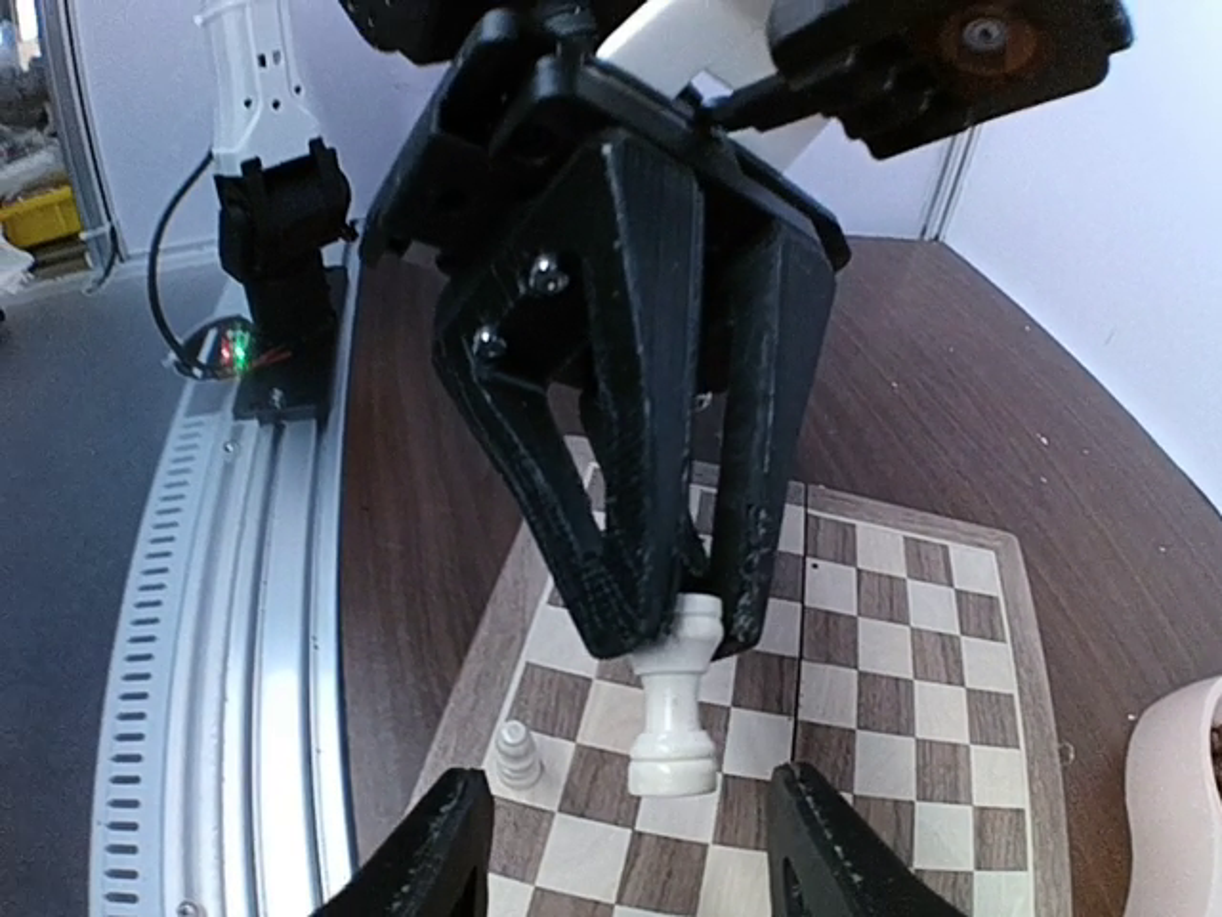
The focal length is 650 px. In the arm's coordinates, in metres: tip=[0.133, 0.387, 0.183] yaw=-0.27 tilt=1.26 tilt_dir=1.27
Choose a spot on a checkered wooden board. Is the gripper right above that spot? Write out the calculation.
Checkered wooden board: at (875, 679)
Going straight down, the gripper lands at: (630, 800)
Offset right in the picture ≈ 0.127 m
Offset up in the picture ≈ 0.102 m
Picture right, in the arm's axes = (cos(yaw), sin(yaw)) = (cos(-0.27), sin(-0.27)) = (0.964, -0.267)
Picture up, in the arm's axes = (-sin(yaw), cos(yaw)) = (0.267, 0.964)
Move = offset right · picture right + offset up · picture up = 0.127 · (0.964, -0.267) + 0.102 · (0.267, 0.964) = (0.150, 0.064) m
New position = tip + move = (0.133, 0.387) + (0.150, 0.064) = (0.283, 0.451) m
Distance to move = √(0.150² + 0.064²) = 0.163 m
Lined up (within 0.02 m)? 0.163 ≥ 0.02, so no
